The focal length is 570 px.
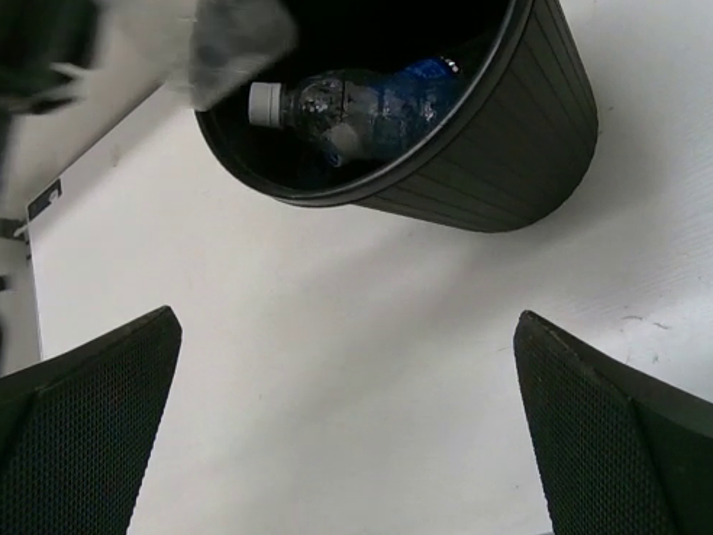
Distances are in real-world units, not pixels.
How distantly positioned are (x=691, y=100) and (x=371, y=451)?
43.3cm

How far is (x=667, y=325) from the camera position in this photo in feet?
1.447

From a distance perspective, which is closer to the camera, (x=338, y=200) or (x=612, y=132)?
(x=338, y=200)

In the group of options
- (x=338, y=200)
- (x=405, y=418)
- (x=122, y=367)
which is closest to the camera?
(x=122, y=367)

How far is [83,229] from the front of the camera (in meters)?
0.930

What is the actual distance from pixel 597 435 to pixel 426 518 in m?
0.492

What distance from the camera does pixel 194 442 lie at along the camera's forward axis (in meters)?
0.727

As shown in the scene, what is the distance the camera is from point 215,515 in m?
0.693

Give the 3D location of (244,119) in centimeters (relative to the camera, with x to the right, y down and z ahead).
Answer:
(-7.8, -10.3, 39.6)

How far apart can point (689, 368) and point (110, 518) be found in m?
0.440

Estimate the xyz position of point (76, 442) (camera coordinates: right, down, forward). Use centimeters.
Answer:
(-4.9, 3.1, 10.0)

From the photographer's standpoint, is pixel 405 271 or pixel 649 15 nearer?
pixel 649 15

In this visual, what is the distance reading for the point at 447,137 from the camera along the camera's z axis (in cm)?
27.1

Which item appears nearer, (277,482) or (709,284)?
(709,284)

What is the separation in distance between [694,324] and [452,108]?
298 mm

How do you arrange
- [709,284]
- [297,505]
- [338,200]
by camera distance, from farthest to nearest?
[297,505] > [709,284] > [338,200]

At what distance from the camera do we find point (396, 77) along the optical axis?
0.394m

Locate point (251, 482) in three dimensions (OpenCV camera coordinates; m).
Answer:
(-0.122, 0.250, 0.667)

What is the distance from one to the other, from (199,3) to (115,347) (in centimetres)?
22.1

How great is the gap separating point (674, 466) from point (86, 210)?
993 millimetres

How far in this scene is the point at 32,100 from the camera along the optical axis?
28.4cm

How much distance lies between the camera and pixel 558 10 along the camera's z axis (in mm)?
329

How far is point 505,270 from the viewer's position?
0.521 m
